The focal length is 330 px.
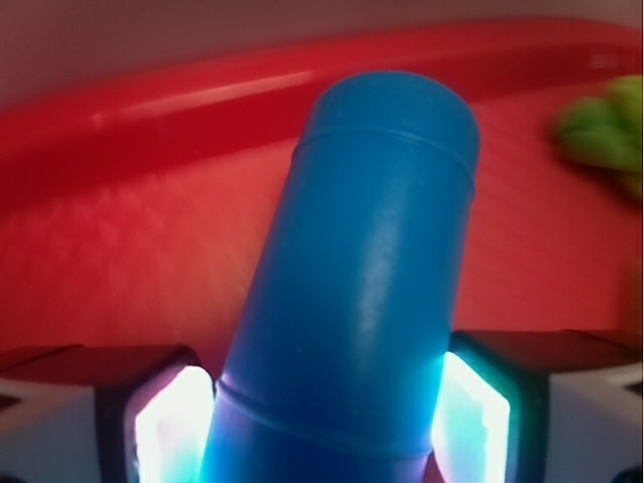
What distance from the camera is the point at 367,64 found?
100 mm

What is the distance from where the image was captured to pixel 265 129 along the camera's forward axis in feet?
0.344

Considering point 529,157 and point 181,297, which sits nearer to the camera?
point 181,297

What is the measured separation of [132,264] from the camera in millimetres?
96

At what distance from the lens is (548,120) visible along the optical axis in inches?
4.98

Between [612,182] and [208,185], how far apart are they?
0.515 feet

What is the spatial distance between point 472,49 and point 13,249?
0.161 m

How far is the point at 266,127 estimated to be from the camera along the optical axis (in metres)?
0.104

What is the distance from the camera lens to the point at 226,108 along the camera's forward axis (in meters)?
0.097

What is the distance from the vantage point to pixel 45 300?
0.091 m

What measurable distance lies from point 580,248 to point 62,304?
0.172 m

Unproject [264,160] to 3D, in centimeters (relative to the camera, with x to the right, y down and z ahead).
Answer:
(-1.4, -2.8, 10.9)

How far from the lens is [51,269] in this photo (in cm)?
9.3

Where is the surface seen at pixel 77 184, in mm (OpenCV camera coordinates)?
(-70, -19, 98)

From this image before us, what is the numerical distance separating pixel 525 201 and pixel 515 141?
0.081 feet
